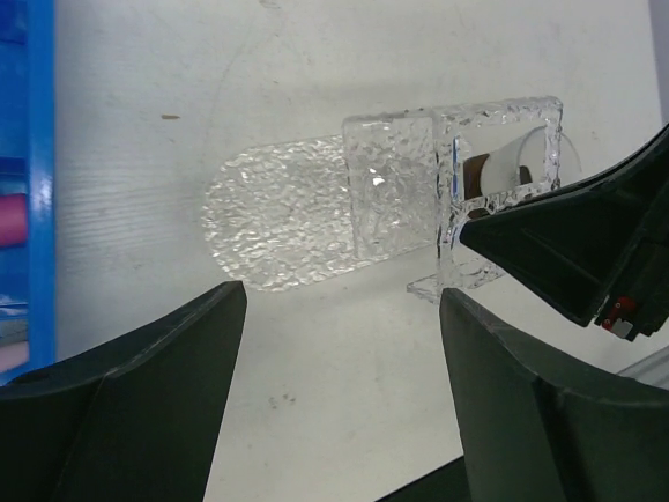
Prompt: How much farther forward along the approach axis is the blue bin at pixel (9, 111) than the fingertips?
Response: 15.2 cm in the pointing direction.

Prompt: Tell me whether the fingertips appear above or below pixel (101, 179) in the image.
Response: In the image, the fingertips are below pixel (101, 179).

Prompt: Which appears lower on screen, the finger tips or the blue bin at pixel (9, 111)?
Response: The finger tips are lower in the image.

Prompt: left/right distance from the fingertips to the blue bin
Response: My estimate is 20.9 cm left.

